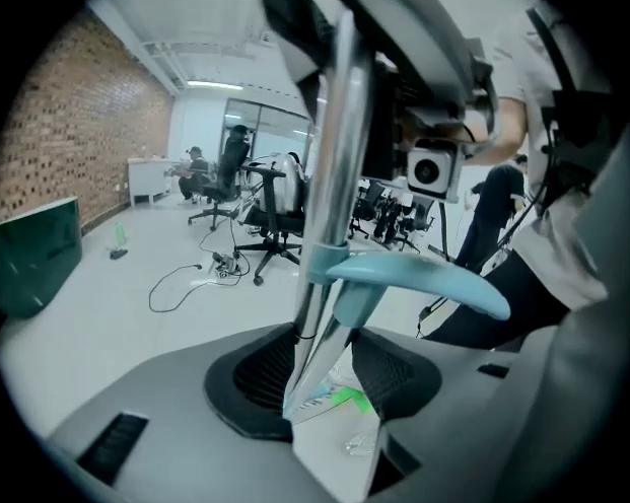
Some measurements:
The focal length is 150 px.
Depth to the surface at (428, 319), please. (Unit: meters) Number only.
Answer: 1.18
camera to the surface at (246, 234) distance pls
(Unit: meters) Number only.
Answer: 1.59
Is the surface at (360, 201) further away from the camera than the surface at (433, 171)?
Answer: Yes
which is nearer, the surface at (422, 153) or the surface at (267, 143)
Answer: surface at (422, 153)
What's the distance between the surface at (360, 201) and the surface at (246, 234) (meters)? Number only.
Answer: 1.61
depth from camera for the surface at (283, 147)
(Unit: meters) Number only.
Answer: 3.91
